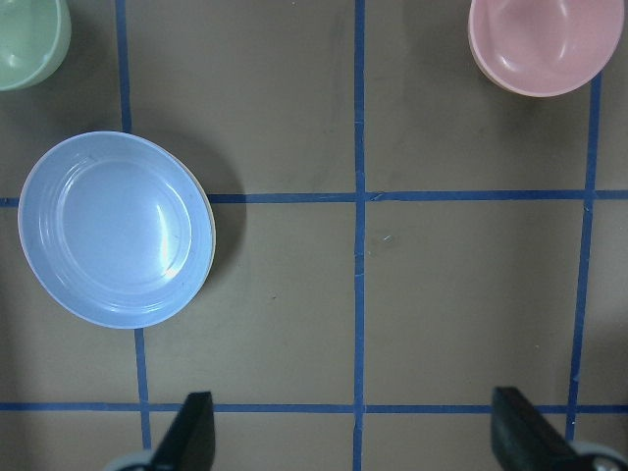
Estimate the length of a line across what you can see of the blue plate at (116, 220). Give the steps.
Physical size ≈ 20.2 cm
Edges: (43, 156), (188, 301)
Apparent size = √((188 − 43)² + (301 − 156)²) = 205 px
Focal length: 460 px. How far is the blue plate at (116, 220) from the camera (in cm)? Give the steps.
Depth = focal length × physical size ÷ apparent size = 460 × 20.2 ÷ 205 = 45.3 cm
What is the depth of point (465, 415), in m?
0.514
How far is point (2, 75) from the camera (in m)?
0.454
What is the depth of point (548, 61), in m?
0.445
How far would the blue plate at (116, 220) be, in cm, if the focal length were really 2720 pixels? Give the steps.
Depth = focal length × physical size ÷ apparent size = 2720 × 20.2 ÷ 205 = 268.0 cm
